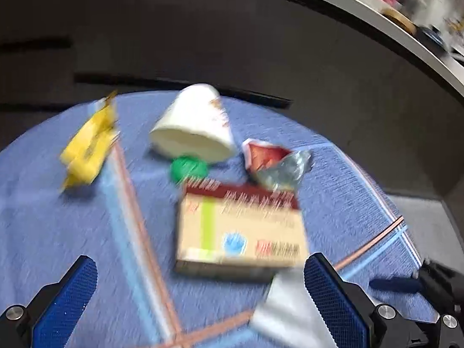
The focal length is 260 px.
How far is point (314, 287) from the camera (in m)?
0.102
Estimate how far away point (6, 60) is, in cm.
57.5
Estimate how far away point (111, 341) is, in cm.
15.8
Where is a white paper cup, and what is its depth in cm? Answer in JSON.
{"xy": [193, 127], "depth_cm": 26.1}
